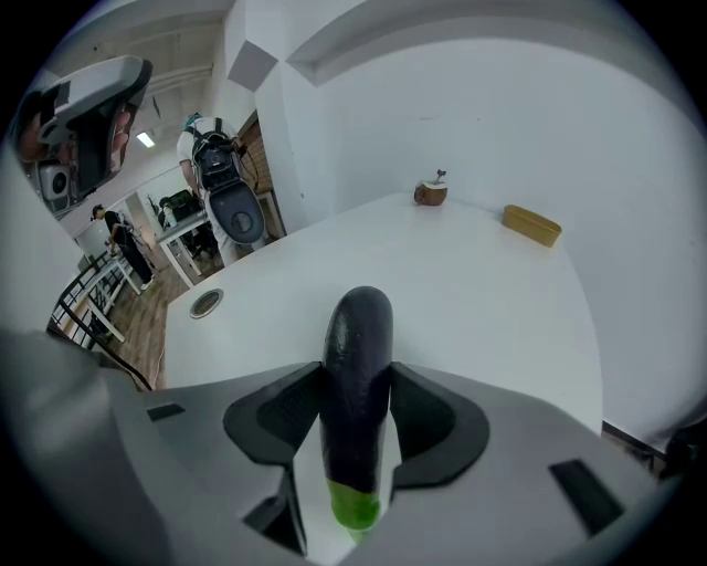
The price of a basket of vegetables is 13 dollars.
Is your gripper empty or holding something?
Holding something
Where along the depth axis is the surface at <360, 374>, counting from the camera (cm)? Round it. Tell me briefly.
Close to 9cm.
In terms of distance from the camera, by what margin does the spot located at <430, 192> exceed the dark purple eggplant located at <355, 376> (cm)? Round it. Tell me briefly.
That's about 35cm.
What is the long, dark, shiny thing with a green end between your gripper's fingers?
It is an eggplant, possibly a toy one.
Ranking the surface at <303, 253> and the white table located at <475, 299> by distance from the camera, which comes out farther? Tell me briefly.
The surface at <303, 253>, I'd say.
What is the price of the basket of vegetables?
13 dollars
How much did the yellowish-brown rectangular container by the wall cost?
I can't tell its cost from the photo.
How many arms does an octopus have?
Eight arms
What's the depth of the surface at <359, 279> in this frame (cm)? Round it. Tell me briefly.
About 24cm from the camera.
